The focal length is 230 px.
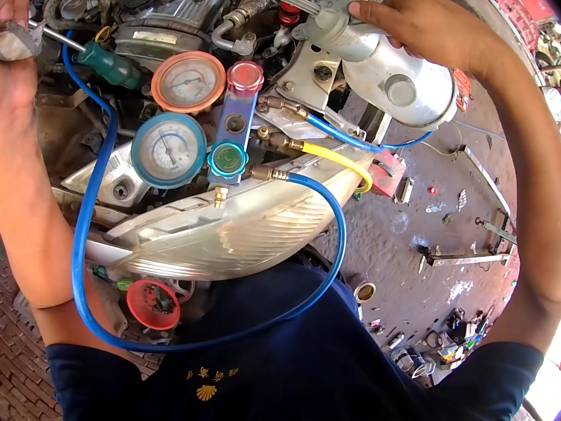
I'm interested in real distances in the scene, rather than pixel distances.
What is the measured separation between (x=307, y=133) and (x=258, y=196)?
113mm

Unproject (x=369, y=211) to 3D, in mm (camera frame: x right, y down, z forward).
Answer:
(623, 4, 1559)

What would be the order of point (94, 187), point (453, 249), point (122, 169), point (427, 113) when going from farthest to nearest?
1. point (453, 249)
2. point (427, 113)
3. point (122, 169)
4. point (94, 187)

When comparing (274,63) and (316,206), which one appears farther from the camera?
(274,63)

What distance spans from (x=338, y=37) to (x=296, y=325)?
346 millimetres

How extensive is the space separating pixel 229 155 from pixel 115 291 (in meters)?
1.83

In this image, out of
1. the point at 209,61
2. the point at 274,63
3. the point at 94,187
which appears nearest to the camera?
the point at 94,187

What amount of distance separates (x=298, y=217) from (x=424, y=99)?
9.92 inches

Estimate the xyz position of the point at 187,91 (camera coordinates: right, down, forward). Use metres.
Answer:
(-0.098, -0.132, 0.218)

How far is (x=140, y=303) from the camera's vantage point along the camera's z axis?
1.23 m

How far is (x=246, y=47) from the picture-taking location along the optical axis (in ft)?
0.86

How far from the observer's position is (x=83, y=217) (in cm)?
12.9

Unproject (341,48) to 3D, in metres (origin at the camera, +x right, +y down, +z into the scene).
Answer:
(0.072, -0.176, 0.205)

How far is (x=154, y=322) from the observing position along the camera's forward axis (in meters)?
1.28

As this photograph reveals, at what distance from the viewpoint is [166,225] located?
25.0cm

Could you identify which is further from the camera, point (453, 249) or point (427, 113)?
point (453, 249)

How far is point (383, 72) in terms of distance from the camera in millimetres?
230

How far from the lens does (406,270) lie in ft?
5.66

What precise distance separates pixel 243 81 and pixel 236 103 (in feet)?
0.11

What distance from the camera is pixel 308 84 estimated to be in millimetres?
285

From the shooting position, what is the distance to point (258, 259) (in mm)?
356

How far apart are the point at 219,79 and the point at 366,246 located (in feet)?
5.28
